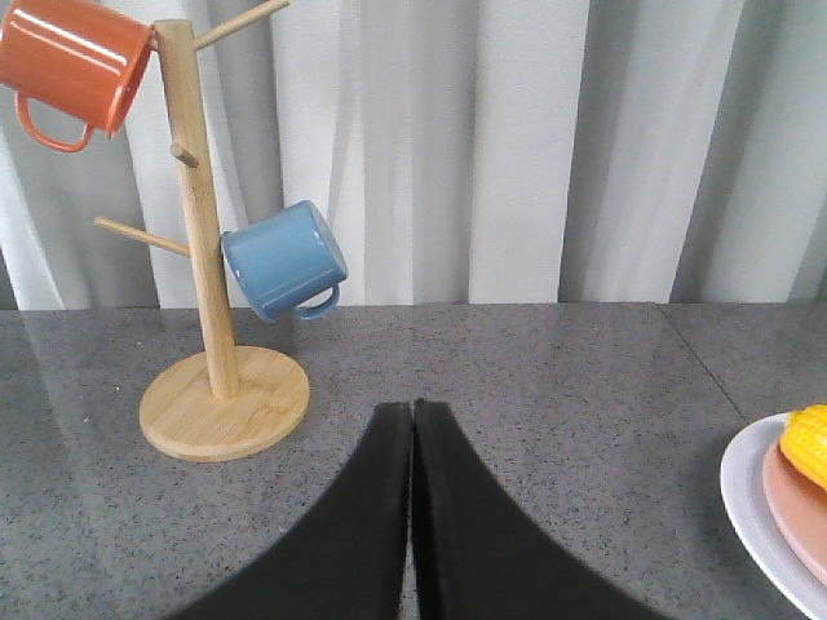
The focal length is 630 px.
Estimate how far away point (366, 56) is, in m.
0.53
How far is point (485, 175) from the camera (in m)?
0.60
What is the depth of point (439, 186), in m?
0.62
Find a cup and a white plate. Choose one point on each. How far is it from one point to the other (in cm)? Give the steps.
Cup: pixel (286, 258), depth ≈ 44.5 cm
White plate: pixel (742, 487), depth ≈ 41.3 cm
Difference across the image ≈ 33.5 cm
Depth difference = 44.5 - 41.3 = 3.2 cm
Distance = √(difference across the image² + depth difference²) = √(33.5² + 3.2²) = 33.7 cm
